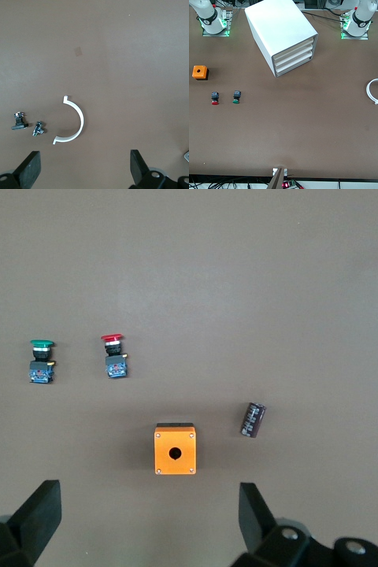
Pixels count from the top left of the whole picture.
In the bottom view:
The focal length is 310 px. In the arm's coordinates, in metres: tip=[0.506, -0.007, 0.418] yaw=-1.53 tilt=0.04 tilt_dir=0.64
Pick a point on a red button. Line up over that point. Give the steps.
Red button: pixel (114, 356)
Going straight down, the gripper lands at: (169, 392)
Offset right in the picture: about -0.098 m
Offset up in the picture: about 0.069 m
Picture right, in the arm's axes = (cos(yaw), sin(yaw)) = (cos(-1.53), sin(-1.53)) = (0.041, -0.999)
Picture up, in the arm's axes = (-sin(yaw), cos(yaw)) = (0.999, 0.041)
Move = offset right * picture right + offset up * picture up = -0.098 * (0.041, -0.999) + 0.069 * (0.999, 0.041) = (0.065, 0.101) m
Goal = tip + move = (0.506, -0.007) + (0.065, 0.101) = (0.571, 0.094) m
Length of the move = sqrt(0.065^2 + 0.101^2) = 0.120 m
Lined up to begin with (within 0.02 m)? 0.120 >= 0.02, so no
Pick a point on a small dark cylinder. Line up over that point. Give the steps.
Small dark cylinder: pixel (252, 420)
Going straight down, the gripper lands at: (169, 392)
Offset right in the picture: about 0.152 m
Offset up in the picture: about -0.051 m
Picture right, in the arm's axes = (cos(yaw), sin(yaw)) = (cos(-1.53), sin(-1.53)) = (0.041, -0.999)
Picture up, in the arm's axes = (-sin(yaw), cos(yaw)) = (0.999, 0.041)
Move = offset right * picture right + offset up * picture up = 0.152 * (0.041, -0.999) + (-0.051) * (0.999, 0.041) = (-0.045, -0.154) m
Goal = tip + move = (0.506, -0.007) + (-0.045, -0.154) = (0.461, -0.161) m
Length of the move = sqrt((-0.045)^2 + (-0.154)^2) = 0.160 m
Lined up to begin with (within 0.02 m)? 0.160 >= 0.02, so no
